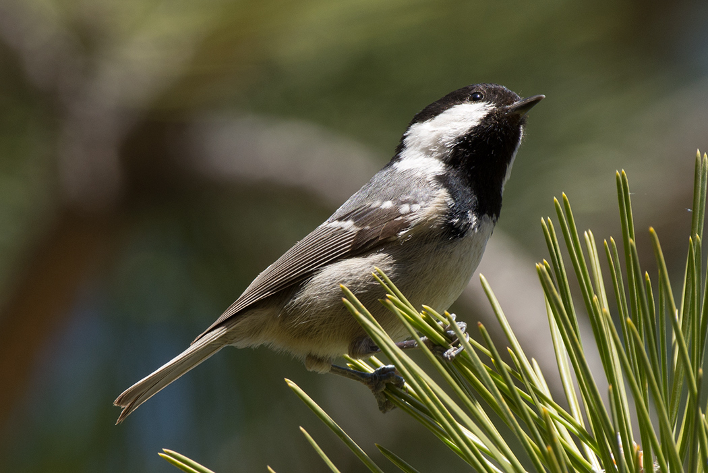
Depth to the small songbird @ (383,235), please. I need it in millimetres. 159 mm
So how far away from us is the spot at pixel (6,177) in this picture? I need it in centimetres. 19.0 cm
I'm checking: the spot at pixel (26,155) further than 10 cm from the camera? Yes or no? yes
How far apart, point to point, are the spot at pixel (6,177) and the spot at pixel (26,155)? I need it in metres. 0.007 m
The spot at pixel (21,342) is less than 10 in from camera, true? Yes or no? yes
